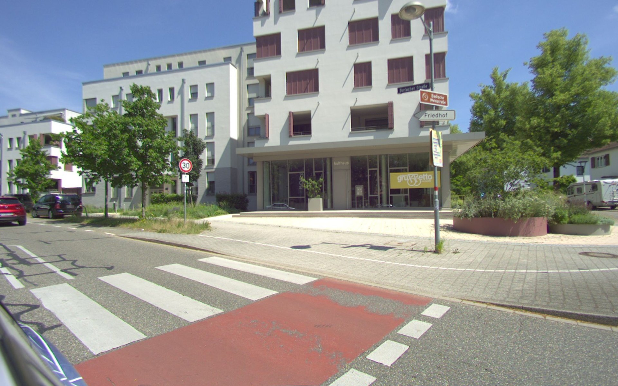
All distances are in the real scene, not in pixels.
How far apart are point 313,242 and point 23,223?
50.5ft

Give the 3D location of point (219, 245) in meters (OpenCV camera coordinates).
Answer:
(-2.45, 1.50, 9.25)

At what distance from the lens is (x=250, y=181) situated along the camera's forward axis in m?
35.5

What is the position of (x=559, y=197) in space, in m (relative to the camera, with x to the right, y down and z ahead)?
(9.87, 0.20, 12.43)

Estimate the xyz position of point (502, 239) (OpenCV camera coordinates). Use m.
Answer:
(6.02, 1.40, 9.72)

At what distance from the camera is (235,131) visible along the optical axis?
3212 centimetres

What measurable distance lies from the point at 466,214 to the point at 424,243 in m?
3.27

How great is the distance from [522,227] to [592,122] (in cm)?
1471

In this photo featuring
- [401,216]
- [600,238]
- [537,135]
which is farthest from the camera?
[537,135]

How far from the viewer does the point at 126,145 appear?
14291 mm

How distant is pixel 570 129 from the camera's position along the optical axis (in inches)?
869

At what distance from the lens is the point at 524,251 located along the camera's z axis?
7742 mm

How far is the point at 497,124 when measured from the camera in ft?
102

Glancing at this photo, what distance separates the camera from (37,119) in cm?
4223

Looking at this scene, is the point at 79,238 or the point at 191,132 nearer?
the point at 79,238

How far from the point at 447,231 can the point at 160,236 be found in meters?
10.6

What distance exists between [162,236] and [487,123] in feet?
104

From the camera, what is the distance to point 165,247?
9.28m

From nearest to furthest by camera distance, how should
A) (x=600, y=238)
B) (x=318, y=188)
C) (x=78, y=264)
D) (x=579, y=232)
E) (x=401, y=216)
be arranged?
1. (x=78, y=264)
2. (x=600, y=238)
3. (x=579, y=232)
4. (x=401, y=216)
5. (x=318, y=188)

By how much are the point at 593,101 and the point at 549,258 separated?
20.3 meters

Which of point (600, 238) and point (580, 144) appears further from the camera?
point (580, 144)

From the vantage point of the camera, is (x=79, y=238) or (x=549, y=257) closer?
(x=549, y=257)

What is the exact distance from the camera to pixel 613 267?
19.4ft
